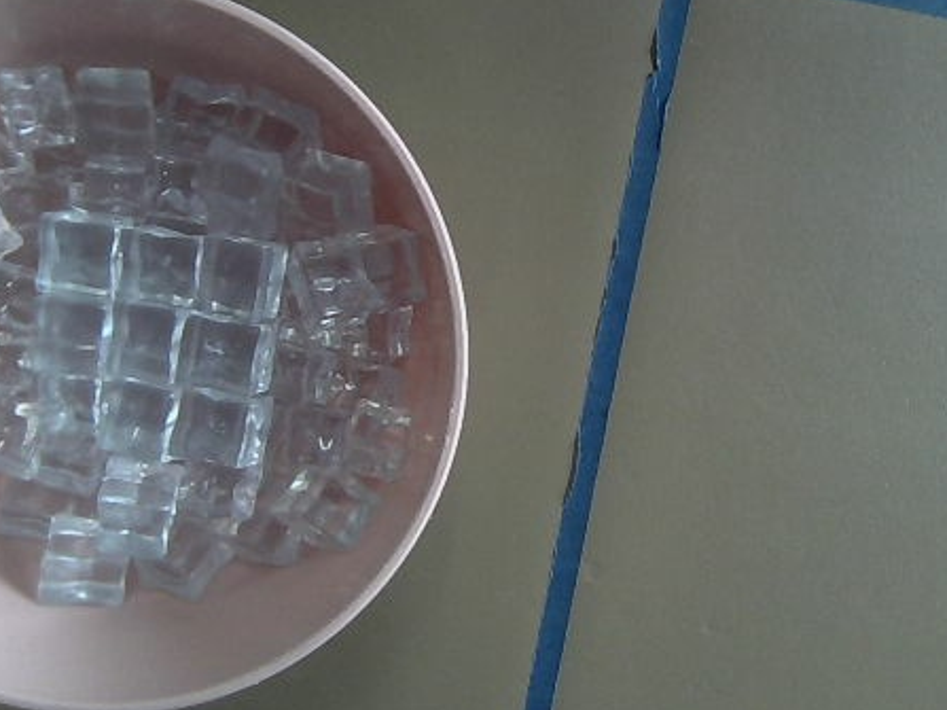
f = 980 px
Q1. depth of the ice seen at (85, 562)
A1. 31.1 centimeters

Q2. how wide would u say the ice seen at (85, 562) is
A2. 2.5 centimeters

